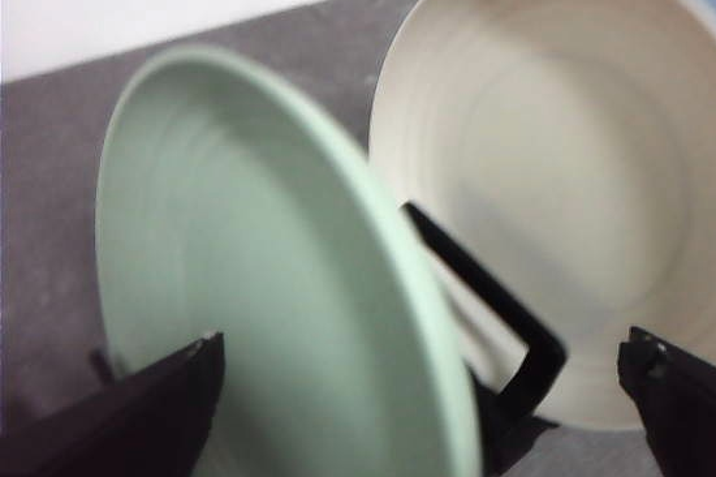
[request] Please check if the fingers are aligned to the green plate at pixel (261, 296) within 3.3 cm.
(A) Yes
(B) No
[reply] (B) No
[request] What's the distance to the green plate at pixel (261, 296) from the camera position?
(A) 13.5 cm
(B) 32.6 cm
(C) 50.6 cm
(D) 21.0 cm
[reply] (D) 21.0 cm
